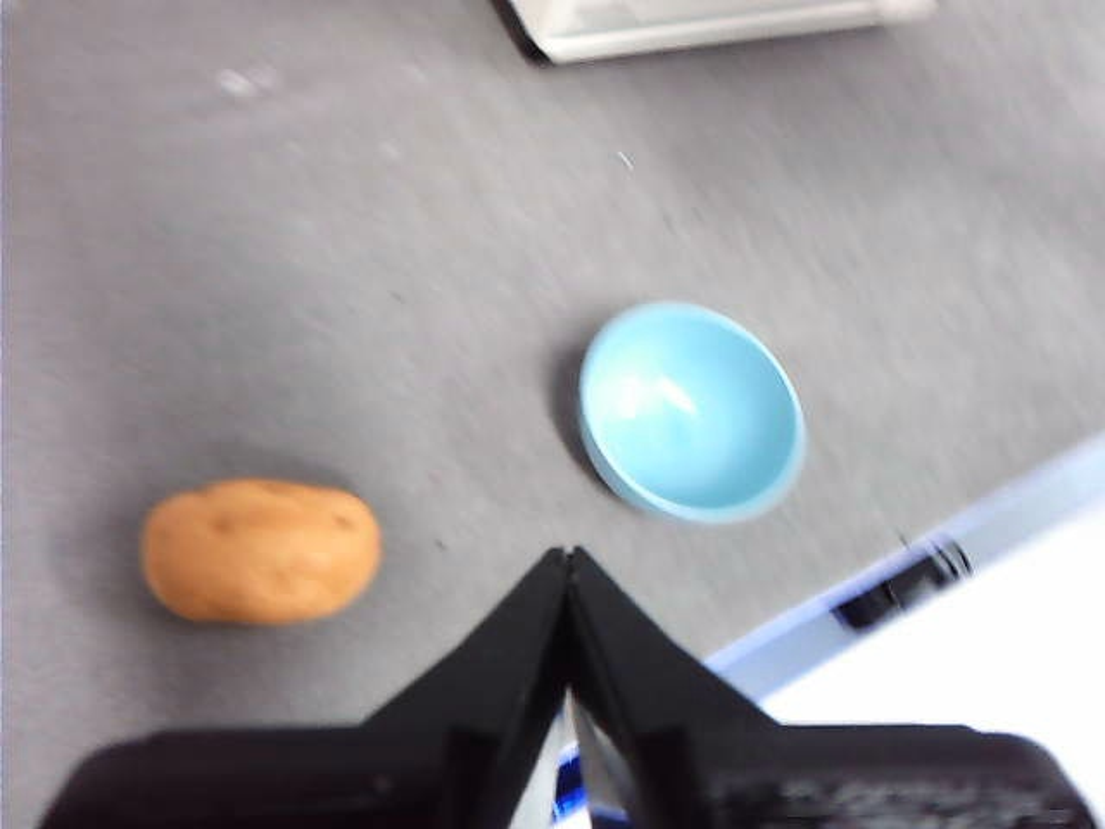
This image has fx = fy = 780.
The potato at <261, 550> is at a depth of 0.31 metres.
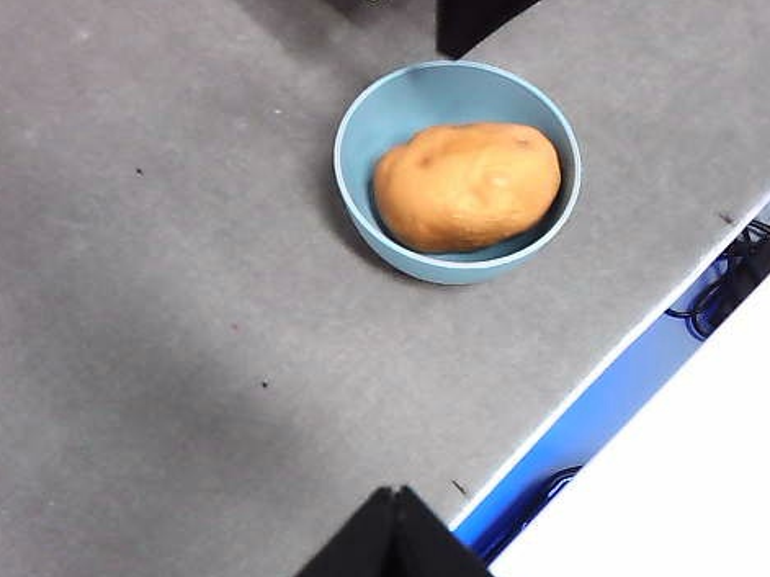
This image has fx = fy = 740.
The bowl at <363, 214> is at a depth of 0.38 metres.
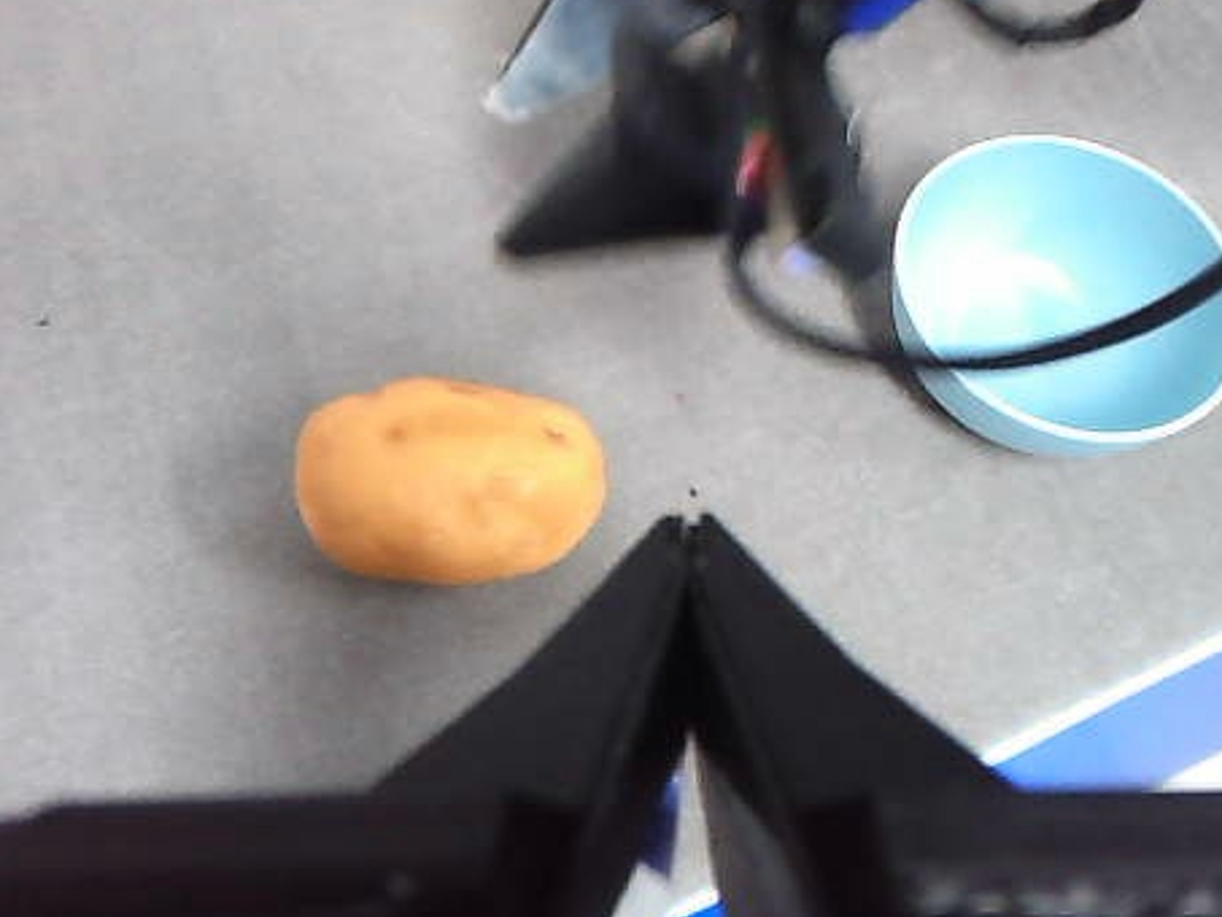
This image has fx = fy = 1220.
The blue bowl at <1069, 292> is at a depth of 0.46 metres.
